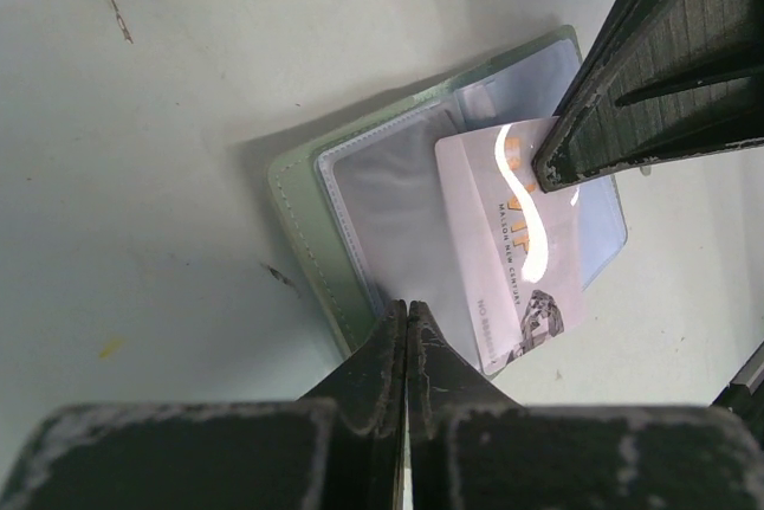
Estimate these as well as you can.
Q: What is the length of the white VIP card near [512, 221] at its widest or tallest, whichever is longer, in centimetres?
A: 8.4 cm
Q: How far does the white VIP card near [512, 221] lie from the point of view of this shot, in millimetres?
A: 179 mm
